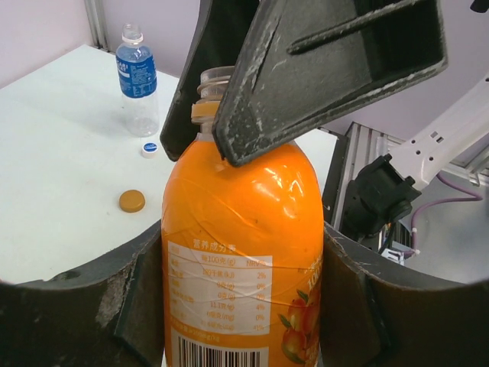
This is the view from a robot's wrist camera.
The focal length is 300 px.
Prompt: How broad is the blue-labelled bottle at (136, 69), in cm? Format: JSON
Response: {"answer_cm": 6.0}

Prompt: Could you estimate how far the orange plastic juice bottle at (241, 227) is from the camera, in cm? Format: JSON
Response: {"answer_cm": 8.6}

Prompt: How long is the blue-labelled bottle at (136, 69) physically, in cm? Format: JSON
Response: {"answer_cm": 20.3}

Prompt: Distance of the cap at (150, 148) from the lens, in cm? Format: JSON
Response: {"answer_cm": 56.4}

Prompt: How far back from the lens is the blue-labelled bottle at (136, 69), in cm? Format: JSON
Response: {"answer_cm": 48.8}

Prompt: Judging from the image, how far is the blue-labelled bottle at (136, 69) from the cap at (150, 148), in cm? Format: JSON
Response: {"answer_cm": 14.3}

